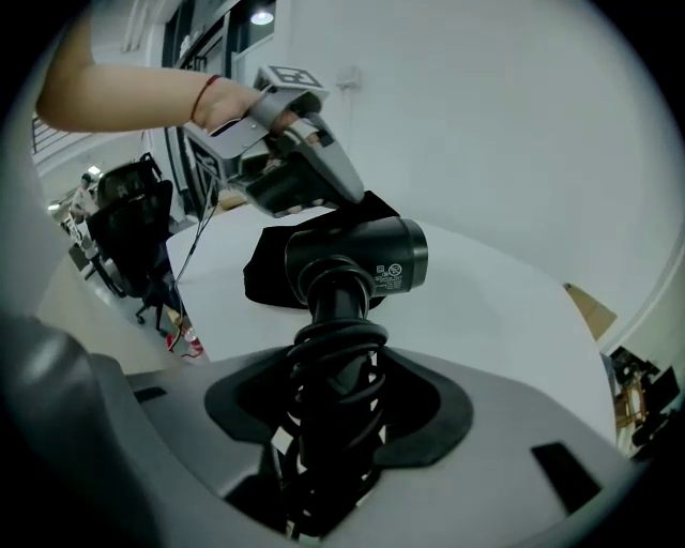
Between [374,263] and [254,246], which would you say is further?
[254,246]

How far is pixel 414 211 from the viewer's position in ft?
1.86

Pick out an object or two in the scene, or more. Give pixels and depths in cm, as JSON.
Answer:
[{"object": "black hair dryer", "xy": [360, 257], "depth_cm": 12.6}]

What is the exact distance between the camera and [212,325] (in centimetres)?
18.1

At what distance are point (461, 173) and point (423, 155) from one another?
144 millimetres

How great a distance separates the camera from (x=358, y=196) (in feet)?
0.54

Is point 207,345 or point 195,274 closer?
point 207,345

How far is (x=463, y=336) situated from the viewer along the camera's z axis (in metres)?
0.18

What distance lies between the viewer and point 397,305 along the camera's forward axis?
0.22 meters

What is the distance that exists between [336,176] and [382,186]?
0.52 meters

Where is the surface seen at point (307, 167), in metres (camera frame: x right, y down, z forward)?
(-0.032, -0.102, 0.144)

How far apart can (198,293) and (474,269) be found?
0.55 meters

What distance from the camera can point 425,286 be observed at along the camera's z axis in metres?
0.25

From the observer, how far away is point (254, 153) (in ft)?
0.36

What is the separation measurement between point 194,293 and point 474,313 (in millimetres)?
463

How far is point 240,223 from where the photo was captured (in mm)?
458

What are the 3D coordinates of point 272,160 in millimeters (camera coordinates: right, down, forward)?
(-67, -108, 135)

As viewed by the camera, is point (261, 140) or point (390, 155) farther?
point (390, 155)
